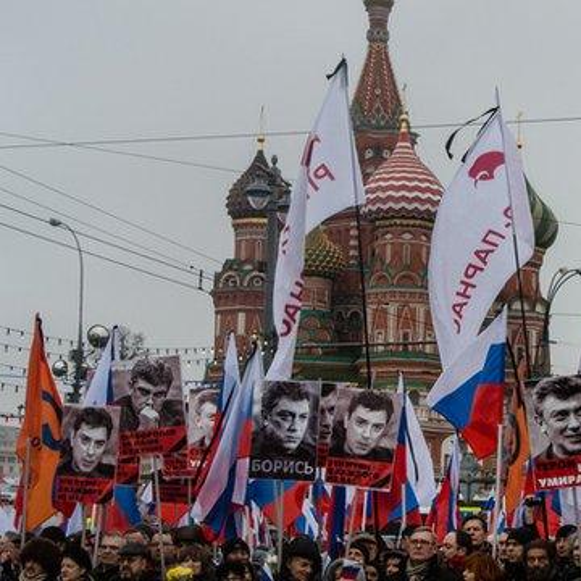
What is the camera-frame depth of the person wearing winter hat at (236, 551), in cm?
1175.8
